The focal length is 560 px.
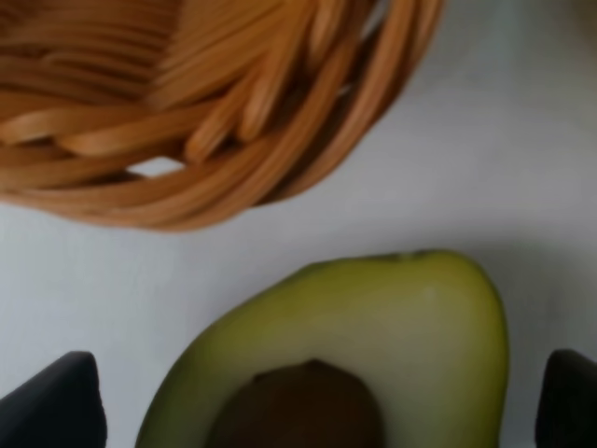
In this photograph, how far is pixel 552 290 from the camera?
0.139 metres

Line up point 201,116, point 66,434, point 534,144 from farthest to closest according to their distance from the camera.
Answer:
point 534,144 → point 66,434 → point 201,116

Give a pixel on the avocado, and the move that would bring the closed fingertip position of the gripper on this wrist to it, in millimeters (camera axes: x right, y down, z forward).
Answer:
(373, 345), offset (11, -7, -4)

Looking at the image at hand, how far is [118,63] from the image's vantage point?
0.077m

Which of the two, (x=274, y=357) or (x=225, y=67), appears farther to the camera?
(x=274, y=357)

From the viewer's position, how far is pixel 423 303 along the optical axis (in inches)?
4.52

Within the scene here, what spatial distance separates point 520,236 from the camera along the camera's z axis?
13.6 centimetres

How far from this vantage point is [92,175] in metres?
0.069

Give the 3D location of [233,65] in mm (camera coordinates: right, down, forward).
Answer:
(-8, -20, 69)

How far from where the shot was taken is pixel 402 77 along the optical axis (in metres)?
0.065

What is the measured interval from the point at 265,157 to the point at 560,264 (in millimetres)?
100

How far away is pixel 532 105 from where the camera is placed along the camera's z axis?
0.130m

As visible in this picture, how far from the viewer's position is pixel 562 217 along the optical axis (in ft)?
0.443

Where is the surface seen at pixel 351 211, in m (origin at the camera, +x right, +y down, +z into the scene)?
(0.013, -0.004, 0.138)

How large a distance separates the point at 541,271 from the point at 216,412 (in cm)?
8.4

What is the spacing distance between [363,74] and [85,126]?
3.3 cm

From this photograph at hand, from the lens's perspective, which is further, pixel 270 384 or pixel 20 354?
pixel 20 354

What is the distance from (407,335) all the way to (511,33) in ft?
0.234
